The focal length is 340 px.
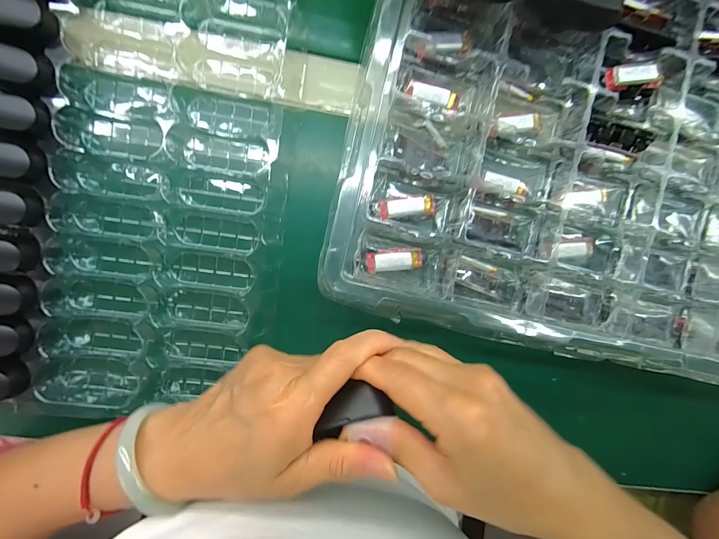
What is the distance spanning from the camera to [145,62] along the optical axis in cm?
26.1

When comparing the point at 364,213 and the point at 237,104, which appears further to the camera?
the point at 237,104

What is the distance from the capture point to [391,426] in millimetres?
177

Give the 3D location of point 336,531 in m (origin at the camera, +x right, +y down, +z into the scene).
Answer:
(-0.013, 0.146, 0.189)

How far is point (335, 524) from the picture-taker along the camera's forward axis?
192 mm

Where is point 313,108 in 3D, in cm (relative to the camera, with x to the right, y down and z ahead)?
(-3.8, -13.1, 27.7)

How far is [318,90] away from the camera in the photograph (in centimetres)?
27.6

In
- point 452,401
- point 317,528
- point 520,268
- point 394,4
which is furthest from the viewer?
point 520,268

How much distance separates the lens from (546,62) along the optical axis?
29.7 centimetres

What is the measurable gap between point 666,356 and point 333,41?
36.2 centimetres

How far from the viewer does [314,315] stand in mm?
325

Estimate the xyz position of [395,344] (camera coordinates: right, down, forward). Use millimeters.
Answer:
(21, 44, 201)

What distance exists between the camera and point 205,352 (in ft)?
0.928

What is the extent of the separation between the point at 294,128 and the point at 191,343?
0.196 metres

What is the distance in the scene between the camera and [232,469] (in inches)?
6.62

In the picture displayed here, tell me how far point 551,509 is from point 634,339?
0.629 feet

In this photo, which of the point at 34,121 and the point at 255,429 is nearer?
the point at 255,429

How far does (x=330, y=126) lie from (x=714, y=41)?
310mm

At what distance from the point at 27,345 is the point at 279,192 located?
0.708 ft

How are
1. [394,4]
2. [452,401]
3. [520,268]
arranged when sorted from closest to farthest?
[452,401], [394,4], [520,268]

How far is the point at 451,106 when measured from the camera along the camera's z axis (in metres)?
0.261

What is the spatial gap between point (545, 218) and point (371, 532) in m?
0.250

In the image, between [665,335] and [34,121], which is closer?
[34,121]
